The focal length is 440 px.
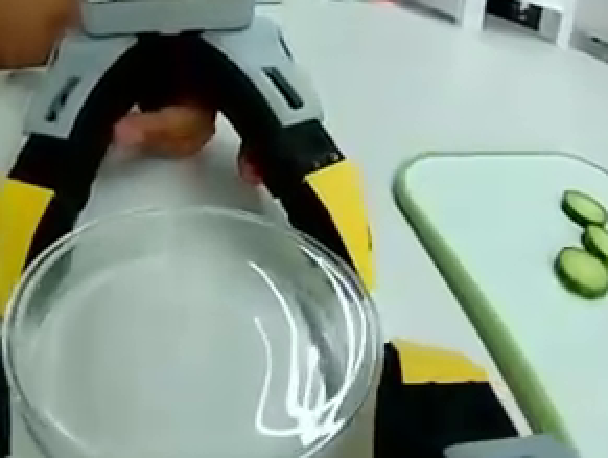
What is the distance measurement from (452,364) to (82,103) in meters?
0.152

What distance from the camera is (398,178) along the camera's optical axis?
236mm

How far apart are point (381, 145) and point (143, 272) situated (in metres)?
0.175

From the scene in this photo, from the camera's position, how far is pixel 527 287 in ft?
0.555

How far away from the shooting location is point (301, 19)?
593mm

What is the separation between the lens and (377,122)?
302 mm

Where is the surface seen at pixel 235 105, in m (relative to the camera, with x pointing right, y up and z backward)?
(-0.029, 0.052, -0.180)

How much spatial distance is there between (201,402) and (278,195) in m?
0.084

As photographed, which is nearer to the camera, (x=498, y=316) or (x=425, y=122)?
(x=498, y=316)

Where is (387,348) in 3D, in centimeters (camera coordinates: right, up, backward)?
(2.4, -3.3, -11.7)

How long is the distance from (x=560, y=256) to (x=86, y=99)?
21.8cm

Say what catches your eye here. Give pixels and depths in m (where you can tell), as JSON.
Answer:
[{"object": "pale green cutting board", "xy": [548, 354], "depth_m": 0.140}, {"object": "clear glass petri dish", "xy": [193, 354]}]

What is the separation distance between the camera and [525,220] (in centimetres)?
21.1

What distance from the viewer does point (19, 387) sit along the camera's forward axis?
98 mm

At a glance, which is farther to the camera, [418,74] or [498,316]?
[418,74]

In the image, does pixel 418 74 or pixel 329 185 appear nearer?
pixel 329 185

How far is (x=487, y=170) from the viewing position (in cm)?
25.3

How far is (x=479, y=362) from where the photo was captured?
0.144 metres
